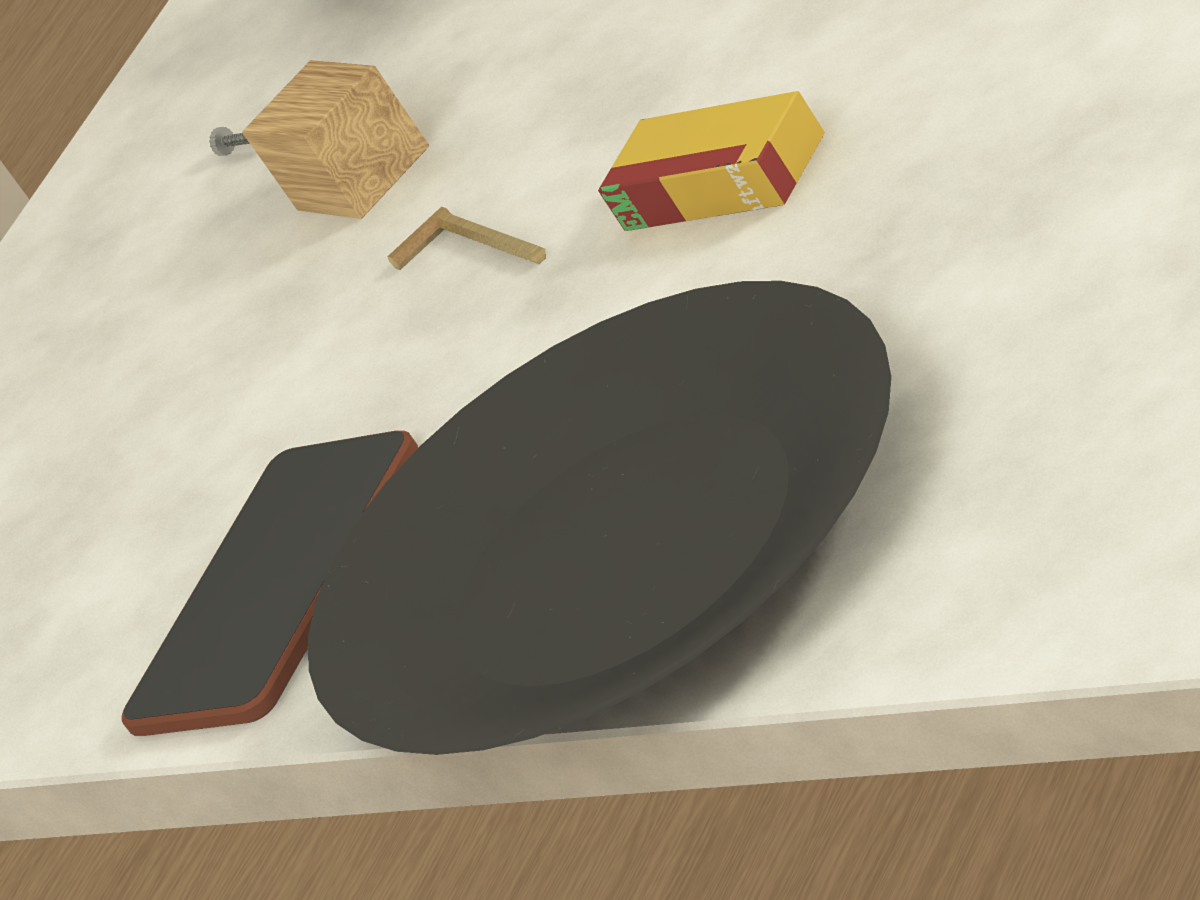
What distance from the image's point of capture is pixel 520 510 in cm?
176.4

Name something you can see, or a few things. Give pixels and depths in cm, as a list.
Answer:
- box (712, 161): 184.2 cm
- bolt (225, 141): 209.8 cm

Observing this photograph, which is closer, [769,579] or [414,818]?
[769,579]

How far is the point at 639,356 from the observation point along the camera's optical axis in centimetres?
177.9

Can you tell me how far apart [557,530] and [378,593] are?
6.6cm

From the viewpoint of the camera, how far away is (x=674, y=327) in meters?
1.775

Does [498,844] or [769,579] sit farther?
[498,844]

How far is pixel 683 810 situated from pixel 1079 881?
0.301 meters

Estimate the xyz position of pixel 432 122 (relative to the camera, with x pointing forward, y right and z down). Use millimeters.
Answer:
(2030, -67, -131)

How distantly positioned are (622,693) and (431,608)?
14.3cm

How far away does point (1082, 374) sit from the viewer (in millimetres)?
1655

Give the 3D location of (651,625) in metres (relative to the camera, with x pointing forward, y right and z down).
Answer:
(1.668, 0.017, 0.058)

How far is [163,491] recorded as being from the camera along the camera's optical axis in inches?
75.45

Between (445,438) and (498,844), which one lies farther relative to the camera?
(498,844)

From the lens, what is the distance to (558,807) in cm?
287.3

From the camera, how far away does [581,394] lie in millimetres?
1783

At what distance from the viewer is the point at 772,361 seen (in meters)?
1.737

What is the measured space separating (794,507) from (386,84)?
39.5 centimetres
